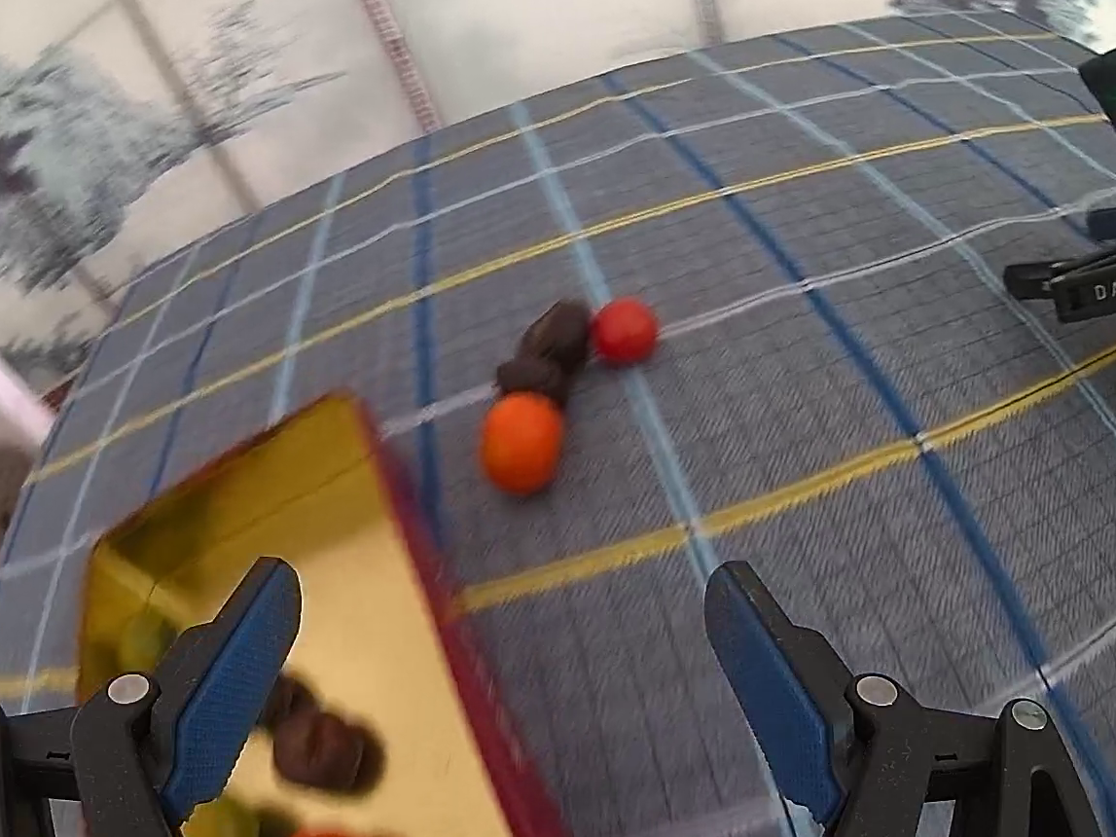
**Towing the green fruit @ (224, 830) and the dark wrinkled fruit @ (558, 338) away from the lens together, is the green fruit @ (224, 830) the trailing one?**
yes

**The green fruit @ (224, 830) would end up on which side, left or right, if the picture were turned through 180°?**
right

**If a robot cleared objects in order of distance from the camera, nearest first, would the red tomato @ (624, 334) be cleared before the green fruit @ (224, 830)?**
no

**In the camera's view, which way would the red tomato @ (624, 334) need to slide to line up with the green fruit @ (224, 830): left or right?**
left

